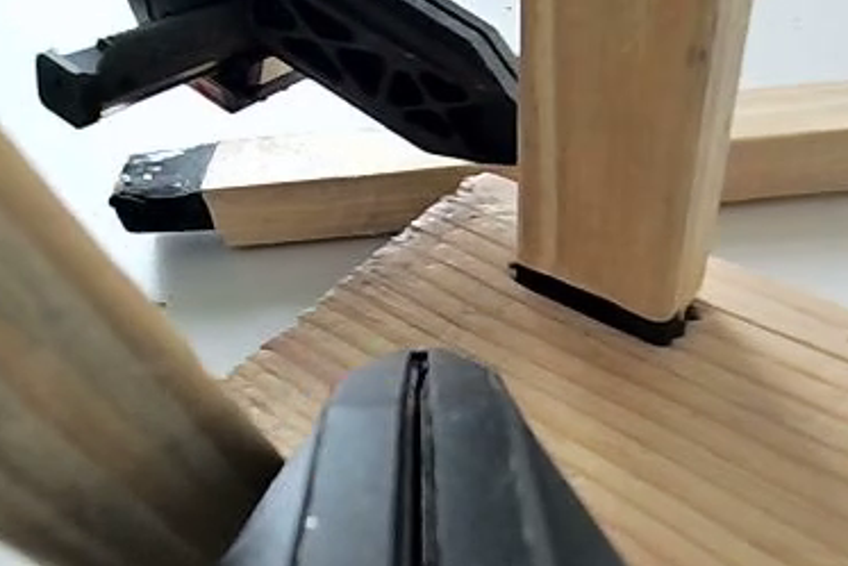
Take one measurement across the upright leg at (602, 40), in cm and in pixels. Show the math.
True span ≈ 3.7 cm
Opposite edges: (522, 39), (745, 44)
Apparent span = √((745 − 522)² + (44 − 39)²) = 223 px
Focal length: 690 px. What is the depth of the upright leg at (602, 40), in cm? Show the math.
Distance = focal length × true span ÷ apparent span = 690 × 3.7 ÷ 223 = 11.4 cm
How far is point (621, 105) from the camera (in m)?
0.121
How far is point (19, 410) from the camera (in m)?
0.062
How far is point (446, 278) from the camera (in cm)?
16.0
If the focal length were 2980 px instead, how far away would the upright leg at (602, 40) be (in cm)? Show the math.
Distance = focal length × true span ÷ apparent span = 2980 × 3.7 ÷ 223 = 49.4 cm
